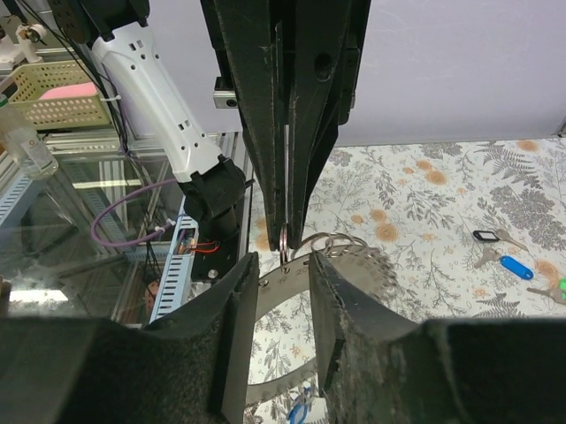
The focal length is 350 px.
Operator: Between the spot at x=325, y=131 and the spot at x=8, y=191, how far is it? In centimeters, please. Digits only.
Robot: 80.1
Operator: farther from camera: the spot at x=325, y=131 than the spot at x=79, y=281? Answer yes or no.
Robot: No.
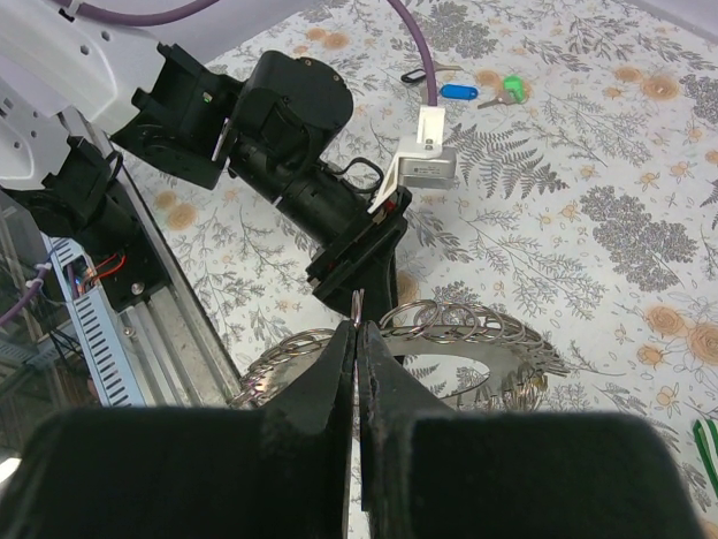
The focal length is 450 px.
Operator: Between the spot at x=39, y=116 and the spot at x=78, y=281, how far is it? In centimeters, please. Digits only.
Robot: 21.5
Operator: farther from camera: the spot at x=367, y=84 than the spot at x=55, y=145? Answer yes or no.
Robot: Yes.
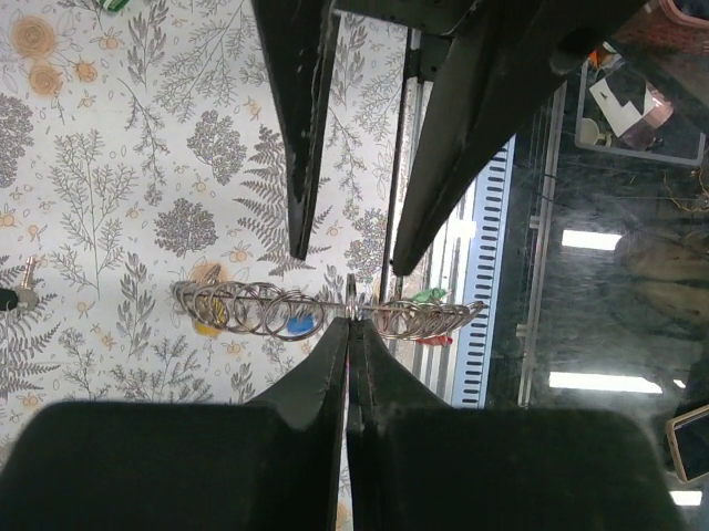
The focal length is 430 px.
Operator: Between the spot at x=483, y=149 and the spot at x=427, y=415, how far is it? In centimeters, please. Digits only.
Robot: 8.4
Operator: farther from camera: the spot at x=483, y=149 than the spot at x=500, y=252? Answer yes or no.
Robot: No.
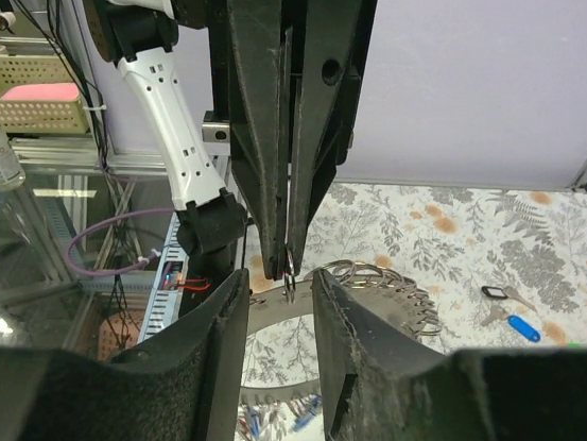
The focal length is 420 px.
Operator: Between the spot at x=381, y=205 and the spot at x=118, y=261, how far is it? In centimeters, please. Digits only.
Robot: 47.3
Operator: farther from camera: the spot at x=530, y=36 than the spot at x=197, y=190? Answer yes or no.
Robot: Yes.
